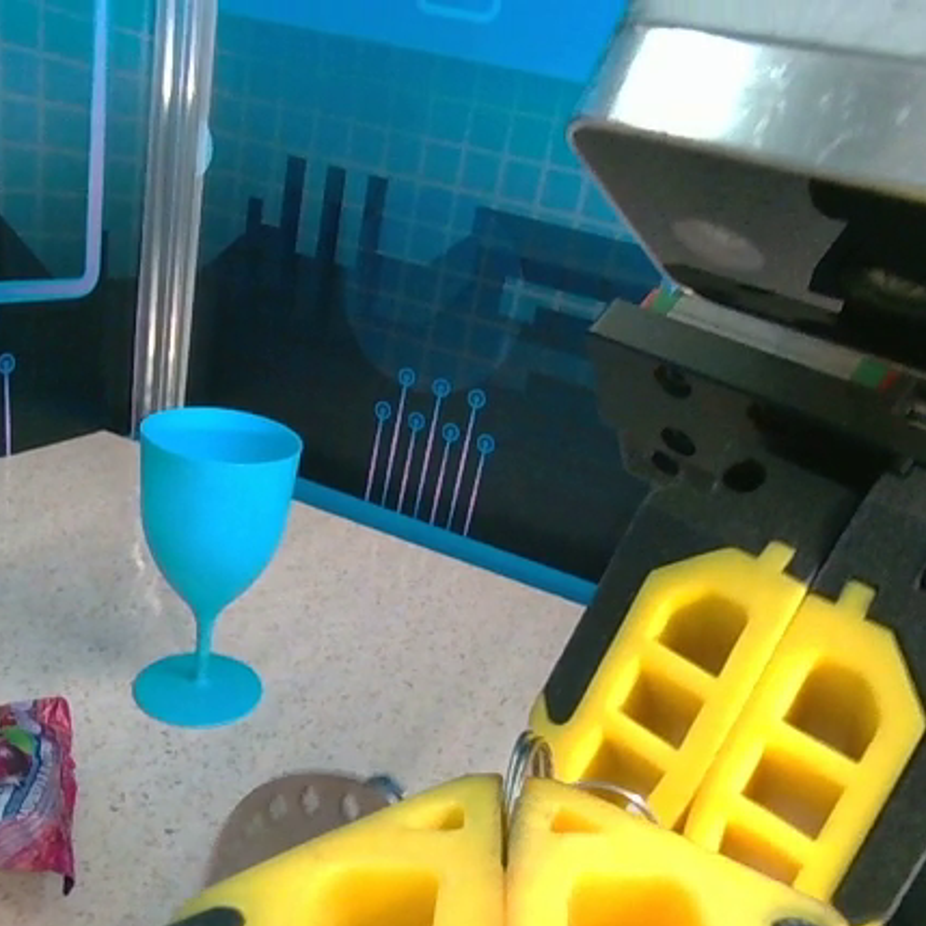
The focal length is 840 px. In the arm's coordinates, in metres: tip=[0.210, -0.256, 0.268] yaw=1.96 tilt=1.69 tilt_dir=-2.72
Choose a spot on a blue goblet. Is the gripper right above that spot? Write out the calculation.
Blue goblet: at (219, 469)
Where the gripper would land: (505, 825)
Gap right in the image ≈ -0.129 m
Gap up in the image ≈ 0.313 m
Image right, in the arm's axes = (cos(yaw), sin(yaw)) = (cos(1.96), sin(1.96)) = (-0.379, 0.925)
Image up, in the arm's axes = (-sin(yaw), cos(yaw)) = (-0.925, -0.379)
Move = gap right × image right + gap up × image up = -0.129 × (-0.379, 0.925) + 0.313 × (-0.925, -0.379) = (-0.241, -0.238) m
Goal = tip + move = (0.210, -0.256) + (-0.241, -0.238) = (-0.031, -0.494) m
Distance to move = √((-0.241)² + (-0.238)²) = 0.339 m
Lined up (within 0.02 m)? 0.339 ≥ 0.02, so no
